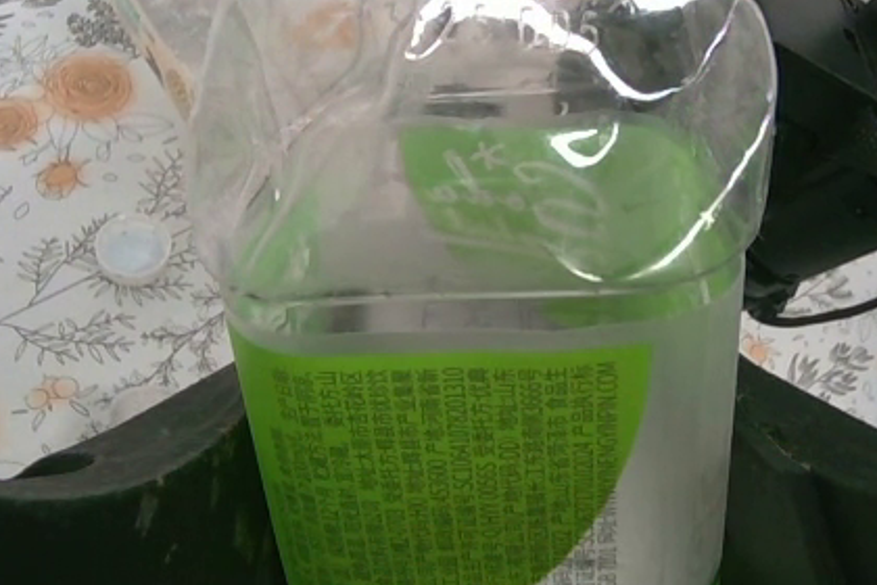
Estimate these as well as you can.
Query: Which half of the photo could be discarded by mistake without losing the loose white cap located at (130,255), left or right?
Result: right
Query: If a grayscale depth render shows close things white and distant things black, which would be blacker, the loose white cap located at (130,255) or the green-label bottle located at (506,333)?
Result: the loose white cap
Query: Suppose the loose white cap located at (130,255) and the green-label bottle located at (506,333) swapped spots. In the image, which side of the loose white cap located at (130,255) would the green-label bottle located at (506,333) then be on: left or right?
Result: left
